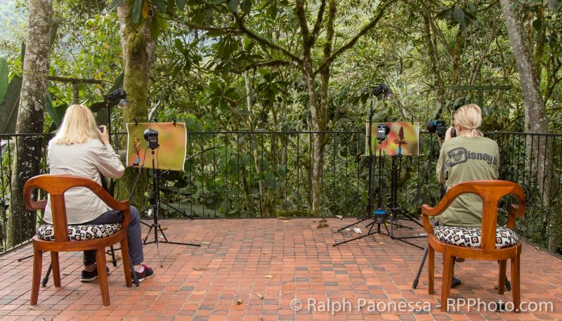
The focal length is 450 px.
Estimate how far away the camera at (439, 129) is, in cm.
457.0
